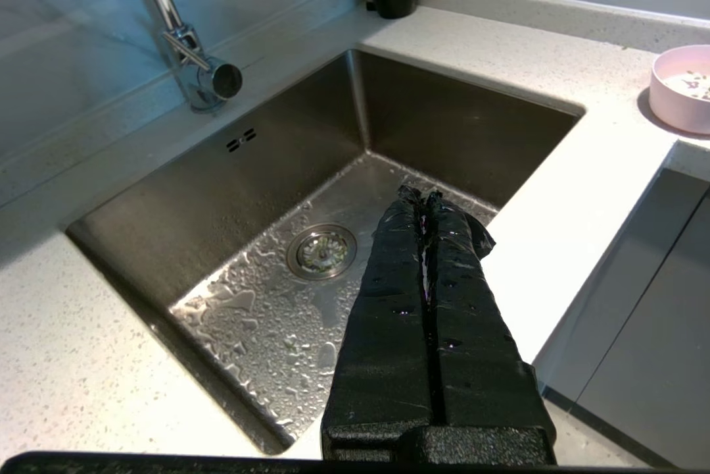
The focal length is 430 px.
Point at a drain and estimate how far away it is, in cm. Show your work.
Location: (323, 247)
Edges: (287, 252), (355, 252)
Size in the image = 355 − 287 = 68 px
Real size ≈ 11.6 cm
Distance = focal length × real size / size in the image = 430 × 11.6 / 68 = 73.4 cm
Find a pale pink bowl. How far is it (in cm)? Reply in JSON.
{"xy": [706, 117], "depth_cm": 44.4}
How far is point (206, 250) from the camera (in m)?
0.669
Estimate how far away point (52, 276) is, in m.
0.428
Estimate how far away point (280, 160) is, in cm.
71.1
